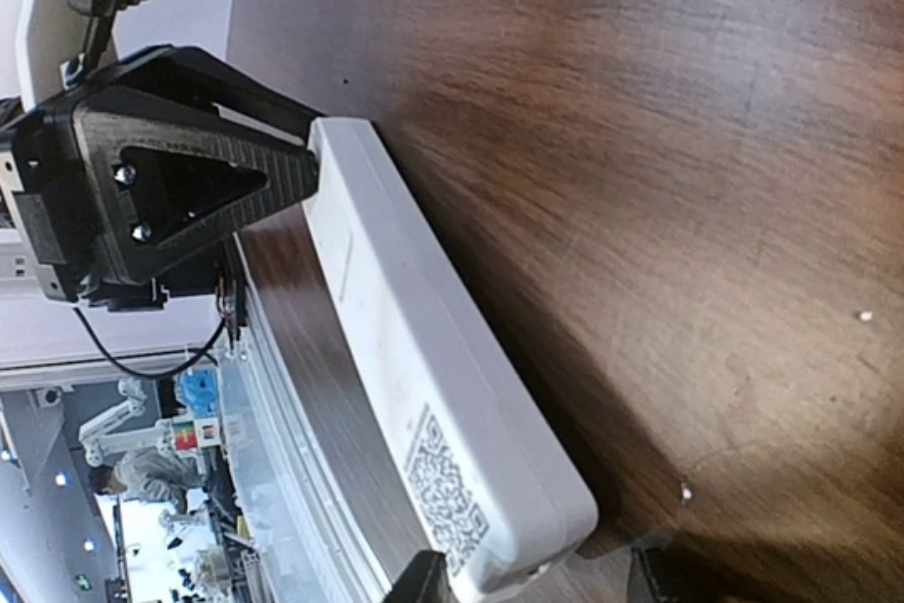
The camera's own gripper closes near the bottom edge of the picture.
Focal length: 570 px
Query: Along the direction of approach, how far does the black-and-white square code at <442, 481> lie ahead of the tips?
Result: 1.6 cm
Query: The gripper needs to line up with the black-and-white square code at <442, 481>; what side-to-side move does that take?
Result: 1.8 cm left
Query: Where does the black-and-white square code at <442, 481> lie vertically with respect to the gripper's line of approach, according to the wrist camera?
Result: 0.9 cm up
